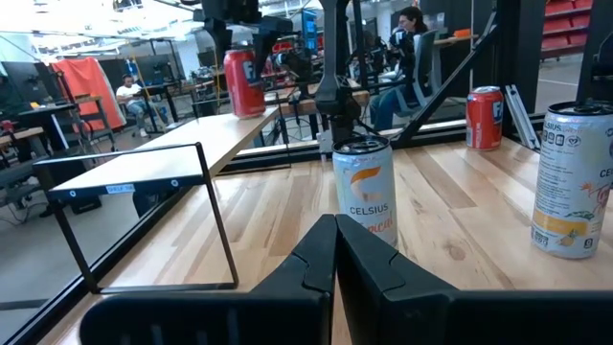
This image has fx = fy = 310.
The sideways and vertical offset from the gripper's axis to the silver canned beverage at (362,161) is 3.8 centimetres to the right and 2.9 centimetres down.
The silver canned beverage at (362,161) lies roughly 17.8 centimetres from the fingertips.
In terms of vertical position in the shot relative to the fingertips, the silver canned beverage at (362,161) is further up.
